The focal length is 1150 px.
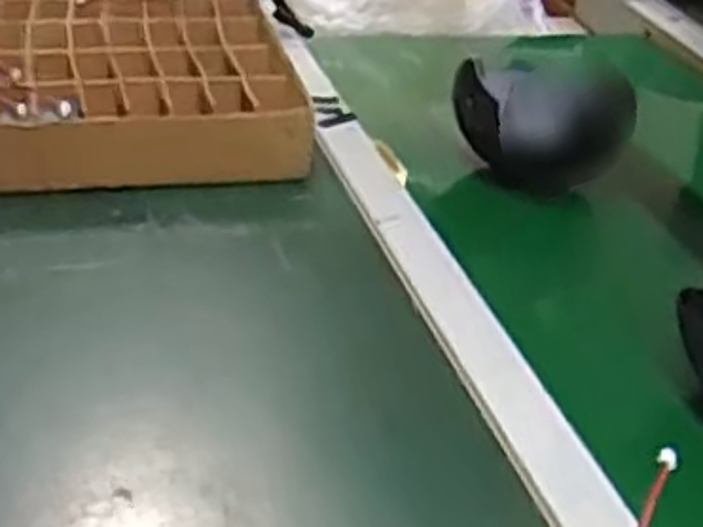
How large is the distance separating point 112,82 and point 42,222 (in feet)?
0.375

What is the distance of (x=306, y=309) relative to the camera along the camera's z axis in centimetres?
67.4

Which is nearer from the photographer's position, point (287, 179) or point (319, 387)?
point (319, 387)

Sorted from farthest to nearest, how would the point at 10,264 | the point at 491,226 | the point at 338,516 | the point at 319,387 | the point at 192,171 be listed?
the point at 491,226 → the point at 192,171 → the point at 10,264 → the point at 319,387 → the point at 338,516

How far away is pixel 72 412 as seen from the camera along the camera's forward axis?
594mm

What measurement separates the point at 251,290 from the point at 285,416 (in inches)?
4.10

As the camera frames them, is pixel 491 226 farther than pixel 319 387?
Yes

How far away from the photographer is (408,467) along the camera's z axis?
594 millimetres

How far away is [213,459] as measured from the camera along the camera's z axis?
0.580 metres

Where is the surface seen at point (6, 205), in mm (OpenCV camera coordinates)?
(-227, -38, 756)

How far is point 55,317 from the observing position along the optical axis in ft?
2.164

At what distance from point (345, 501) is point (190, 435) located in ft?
0.282

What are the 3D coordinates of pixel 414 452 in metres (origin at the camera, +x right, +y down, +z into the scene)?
(0.032, 0.095, 0.602)

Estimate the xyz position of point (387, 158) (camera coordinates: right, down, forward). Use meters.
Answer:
(0.027, -0.079, 0.865)

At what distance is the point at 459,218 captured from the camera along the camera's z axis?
870 millimetres

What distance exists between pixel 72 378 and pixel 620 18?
938 millimetres

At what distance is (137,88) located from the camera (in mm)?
803

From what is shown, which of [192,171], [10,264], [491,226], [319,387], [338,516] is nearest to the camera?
[338,516]

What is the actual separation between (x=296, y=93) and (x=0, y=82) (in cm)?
20.3

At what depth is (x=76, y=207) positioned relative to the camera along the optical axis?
76.1 cm

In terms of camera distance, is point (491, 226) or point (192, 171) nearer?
point (192, 171)

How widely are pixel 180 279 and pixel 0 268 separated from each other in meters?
0.108

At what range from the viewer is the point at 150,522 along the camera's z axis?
0.539m
